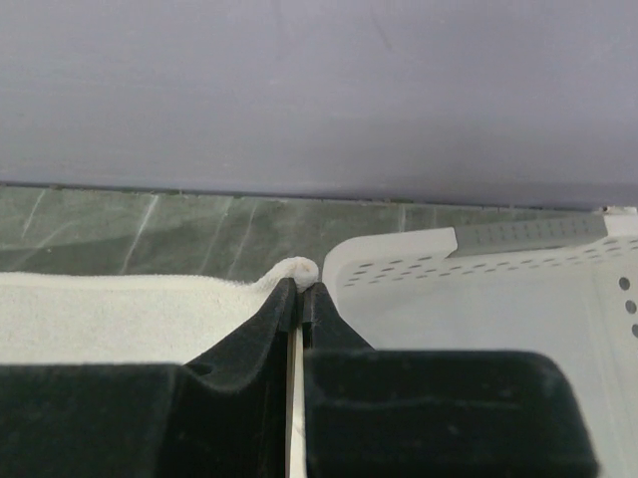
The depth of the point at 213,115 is 19.5 cm.
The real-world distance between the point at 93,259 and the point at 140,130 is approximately 9.7 cm.
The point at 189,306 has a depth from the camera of 19.8 cm.
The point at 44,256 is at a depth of 25.8 cm.
